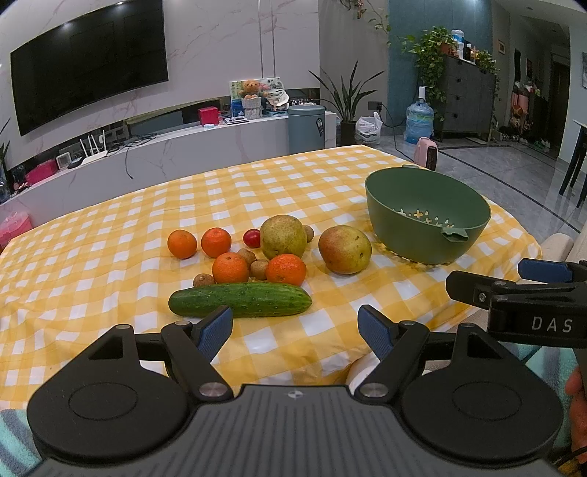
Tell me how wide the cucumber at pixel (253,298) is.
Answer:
From the image, the width of the cucumber at pixel (253,298) is estimated at 3.6 cm.
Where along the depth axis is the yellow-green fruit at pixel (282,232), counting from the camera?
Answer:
Along the camera's viewing axis, the yellow-green fruit at pixel (282,232) is 33.7 cm out.
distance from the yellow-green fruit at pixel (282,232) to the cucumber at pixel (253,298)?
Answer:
The 3D distance between the yellow-green fruit at pixel (282,232) and the cucumber at pixel (253,298) comes to 9.6 cm.
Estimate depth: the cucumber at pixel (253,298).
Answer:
The distance from the camera to the cucumber at pixel (253,298) is 27.9 cm.
